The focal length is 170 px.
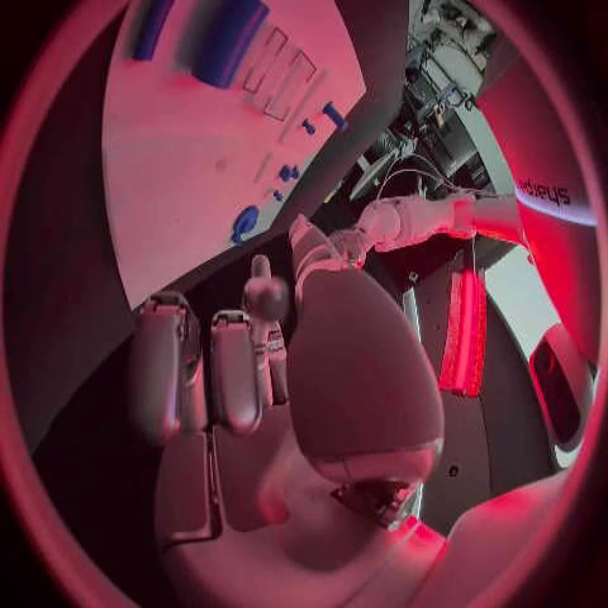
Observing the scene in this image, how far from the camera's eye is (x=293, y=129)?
206 mm

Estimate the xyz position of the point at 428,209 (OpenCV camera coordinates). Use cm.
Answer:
(36.5, -21.1, 37.6)

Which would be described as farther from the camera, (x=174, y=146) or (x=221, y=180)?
(x=221, y=180)

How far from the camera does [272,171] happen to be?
0.268 m

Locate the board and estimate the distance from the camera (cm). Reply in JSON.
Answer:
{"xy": [190, 166], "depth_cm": 13.5}

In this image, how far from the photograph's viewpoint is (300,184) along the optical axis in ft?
1.368

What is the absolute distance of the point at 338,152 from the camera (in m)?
0.422

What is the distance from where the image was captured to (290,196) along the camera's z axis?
43.6cm

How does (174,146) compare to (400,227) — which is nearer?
(174,146)

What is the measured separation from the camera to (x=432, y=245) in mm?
2177

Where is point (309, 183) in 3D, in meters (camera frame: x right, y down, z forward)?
(0.028, -0.285, 0.461)

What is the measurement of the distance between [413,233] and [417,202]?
0.081 m

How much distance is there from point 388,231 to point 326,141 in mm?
232

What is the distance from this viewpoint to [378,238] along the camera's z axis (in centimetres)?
39.7

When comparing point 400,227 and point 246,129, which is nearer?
point 246,129

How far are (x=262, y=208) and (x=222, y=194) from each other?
15.3cm

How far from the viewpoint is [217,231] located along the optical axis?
27.7cm

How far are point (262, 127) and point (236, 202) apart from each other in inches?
4.53
